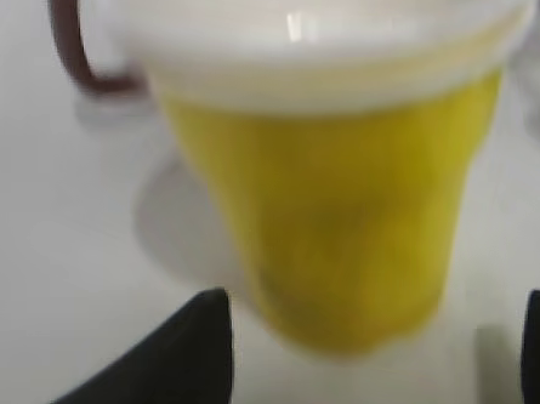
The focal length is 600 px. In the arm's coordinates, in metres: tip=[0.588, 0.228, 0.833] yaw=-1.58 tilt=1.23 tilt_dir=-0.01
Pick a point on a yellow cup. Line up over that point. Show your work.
Yellow cup: pixel (336, 205)
Spot straight below the gripper: (374, 349)
Gap right in the picture ≈ -0.006 m
Gap up in the picture ≈ 0.002 m
Picture right, in the arm's axes = (cos(yaw), sin(yaw)) = (cos(-1.58), sin(-1.58)) = (-0.009, -1.000)
Picture up, in the arm's axes = (-sin(yaw), cos(yaw)) = (1.000, -0.009)
Move = gap right × picture right + gap up × picture up = -0.006 × (-0.009, -1.000) + 0.002 × (1.000, -0.009) = (0.002, 0.006) m
New position = tip + move = (0.588, 0.228) + (0.002, 0.006) = (0.590, 0.234) m
Length of the move = √(0.002² + 0.006²) = 0.006 m
Already lined up (within 0.02 m)? 0.006 < 0.02, so yes
